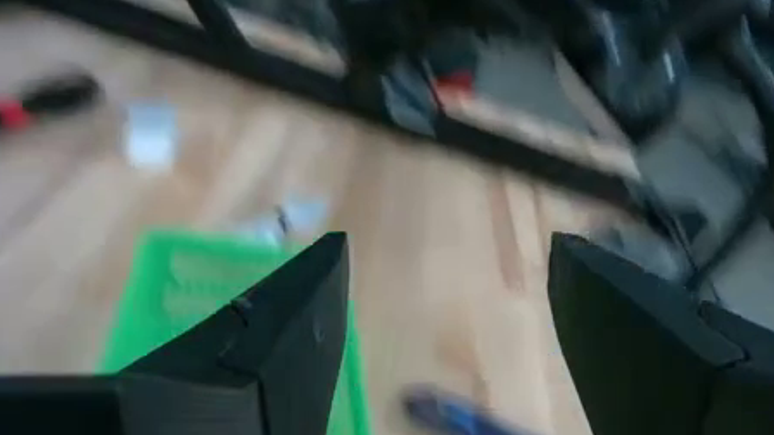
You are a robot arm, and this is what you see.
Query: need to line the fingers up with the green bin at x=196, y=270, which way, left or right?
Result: left
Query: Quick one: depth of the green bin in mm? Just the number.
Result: 310
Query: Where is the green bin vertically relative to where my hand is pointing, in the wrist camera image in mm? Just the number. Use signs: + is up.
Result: -108
